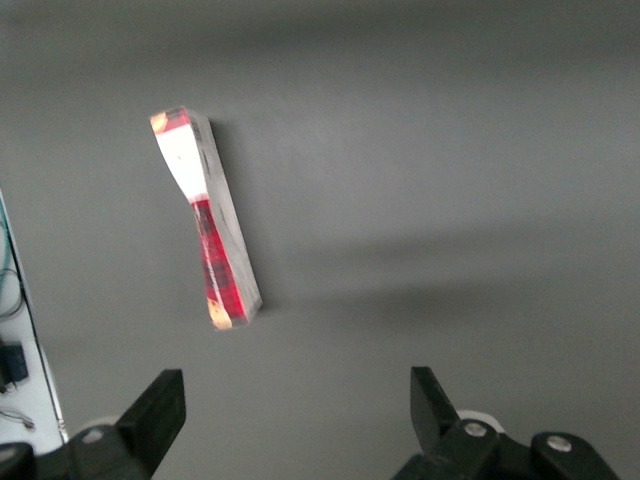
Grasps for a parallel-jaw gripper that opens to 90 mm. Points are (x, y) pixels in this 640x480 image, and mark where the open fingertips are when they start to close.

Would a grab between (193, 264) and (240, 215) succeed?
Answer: Yes

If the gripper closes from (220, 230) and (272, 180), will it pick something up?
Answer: No

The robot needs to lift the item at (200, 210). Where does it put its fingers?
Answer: [[190, 227], [239, 210]]

